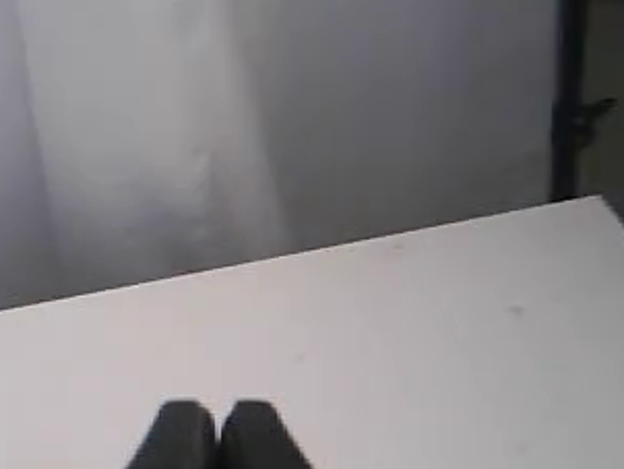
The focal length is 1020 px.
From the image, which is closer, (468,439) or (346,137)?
(468,439)

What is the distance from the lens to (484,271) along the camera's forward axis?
28.17 inches

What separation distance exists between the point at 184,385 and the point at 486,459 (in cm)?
19.1

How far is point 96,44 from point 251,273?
20.5cm

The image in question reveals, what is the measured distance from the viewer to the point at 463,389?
617 millimetres

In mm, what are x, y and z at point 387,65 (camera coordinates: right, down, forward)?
(61, -140, 857)

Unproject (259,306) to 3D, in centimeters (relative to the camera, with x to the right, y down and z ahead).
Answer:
(-3.6, 5.0, 70.5)

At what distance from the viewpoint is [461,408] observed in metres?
0.603

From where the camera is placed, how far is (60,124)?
2.562ft

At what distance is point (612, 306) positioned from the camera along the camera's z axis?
0.670 metres

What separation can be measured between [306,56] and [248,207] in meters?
0.134

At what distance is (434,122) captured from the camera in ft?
2.946

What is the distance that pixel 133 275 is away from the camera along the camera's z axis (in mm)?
848

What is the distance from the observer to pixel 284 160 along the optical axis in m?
0.876

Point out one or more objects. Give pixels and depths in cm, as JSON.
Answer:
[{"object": "dark stand", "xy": [573, 7], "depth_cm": 86.8}]

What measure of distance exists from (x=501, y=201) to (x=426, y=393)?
379mm

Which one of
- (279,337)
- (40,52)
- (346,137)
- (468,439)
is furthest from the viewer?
(346,137)

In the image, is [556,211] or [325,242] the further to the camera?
[325,242]
